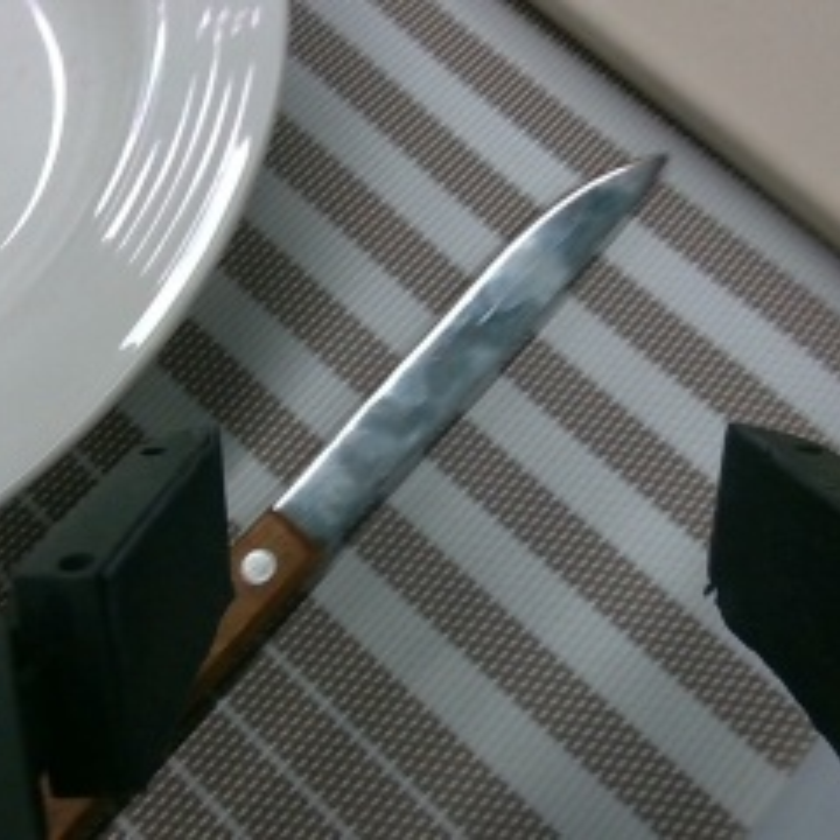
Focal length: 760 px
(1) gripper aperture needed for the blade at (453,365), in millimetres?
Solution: I'd estimate 15 mm.
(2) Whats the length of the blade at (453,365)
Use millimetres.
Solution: 105 mm, roughly.
